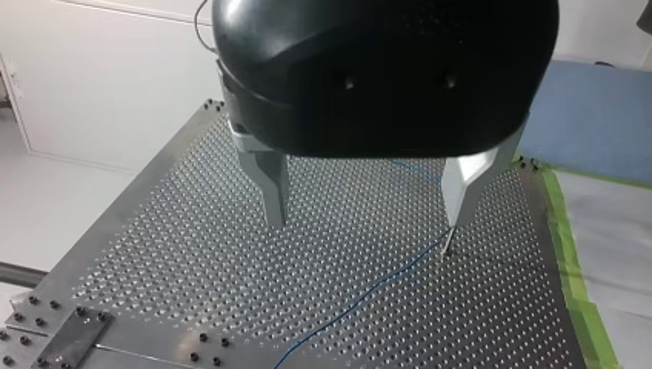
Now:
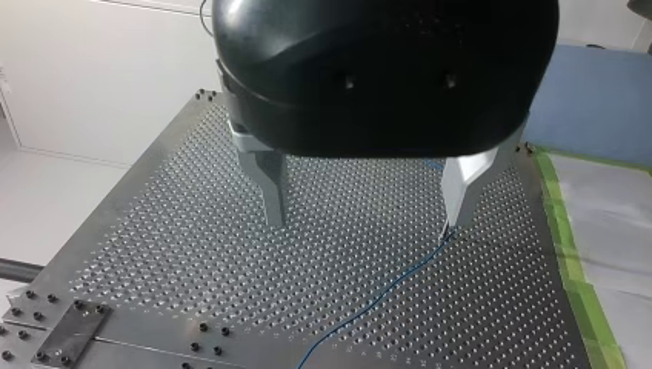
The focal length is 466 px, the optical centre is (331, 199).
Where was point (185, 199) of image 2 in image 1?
[189, 208]
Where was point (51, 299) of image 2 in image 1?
[53, 305]
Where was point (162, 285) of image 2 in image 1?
[163, 294]
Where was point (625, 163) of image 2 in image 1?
[631, 182]
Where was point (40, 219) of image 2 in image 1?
[47, 223]
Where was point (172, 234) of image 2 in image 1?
[176, 243]
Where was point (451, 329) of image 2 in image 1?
[451, 346]
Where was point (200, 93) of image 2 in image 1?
[208, 103]
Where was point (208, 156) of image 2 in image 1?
[214, 165]
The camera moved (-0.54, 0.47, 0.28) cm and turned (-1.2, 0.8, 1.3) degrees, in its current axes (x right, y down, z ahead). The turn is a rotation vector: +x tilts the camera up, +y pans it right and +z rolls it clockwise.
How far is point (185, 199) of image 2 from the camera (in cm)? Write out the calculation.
In image 1: (189, 208)
Lens distortion: small
Without the rotation = (189, 208) rotated by (1.2, -0.8, -1.3) degrees = (182, 202)
Shift in x = 182 − 185 = -3 px, too small to triangulate
Depth ≈ 82.9 cm
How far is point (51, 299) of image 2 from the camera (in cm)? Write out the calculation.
In image 1: (53, 305)
Lens distortion: small
Without the rotation = (53, 305) rotated by (1.2, -0.8, -1.3) degrees = (48, 302)
Shift in x = 48 − 51 = -3 px, too small to triangulate
Depth ≈ 63.5 cm
